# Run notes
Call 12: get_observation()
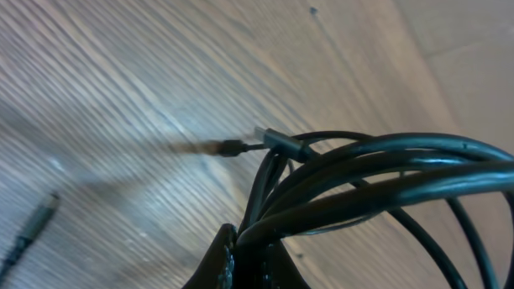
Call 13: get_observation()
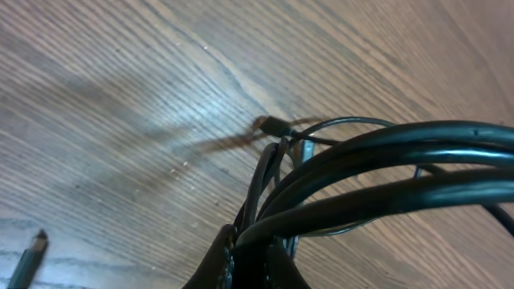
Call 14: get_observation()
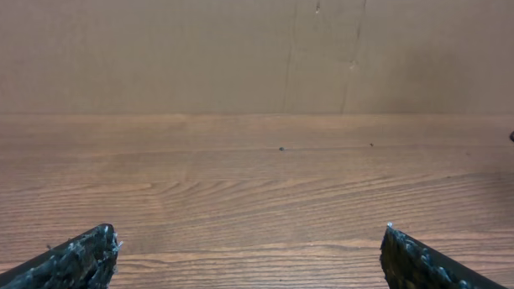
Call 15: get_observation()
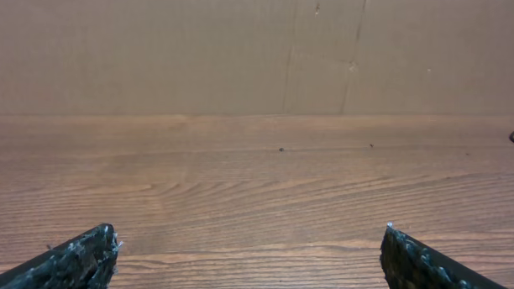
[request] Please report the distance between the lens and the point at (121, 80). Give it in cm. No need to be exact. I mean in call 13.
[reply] 18 centimetres
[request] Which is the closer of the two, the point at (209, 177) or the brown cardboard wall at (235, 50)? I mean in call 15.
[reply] the point at (209, 177)
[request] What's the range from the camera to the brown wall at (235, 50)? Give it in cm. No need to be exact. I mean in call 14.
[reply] 56 centimetres
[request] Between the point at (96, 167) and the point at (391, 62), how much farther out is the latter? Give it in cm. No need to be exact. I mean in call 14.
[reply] 21 centimetres
